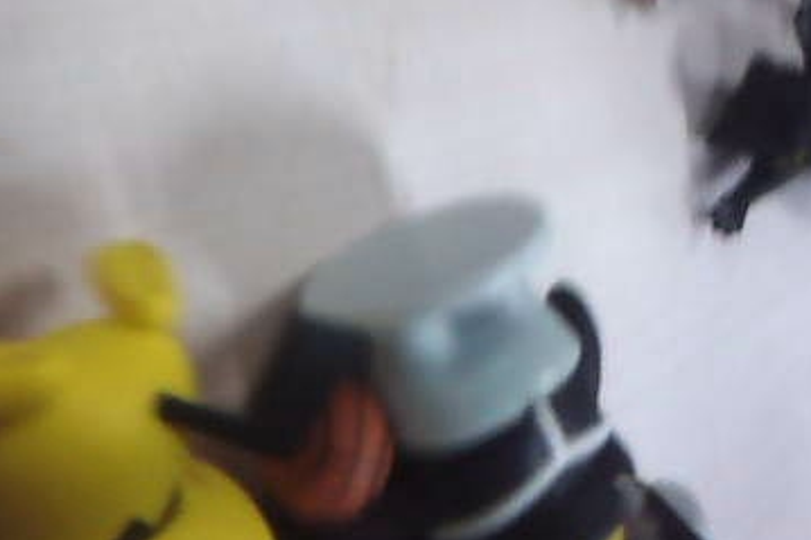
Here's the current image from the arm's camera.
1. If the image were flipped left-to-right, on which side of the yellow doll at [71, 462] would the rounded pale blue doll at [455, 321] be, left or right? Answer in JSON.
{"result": "left"}
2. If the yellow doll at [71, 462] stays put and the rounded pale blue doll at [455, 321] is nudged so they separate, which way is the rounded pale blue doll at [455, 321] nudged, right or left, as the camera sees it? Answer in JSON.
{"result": "right"}
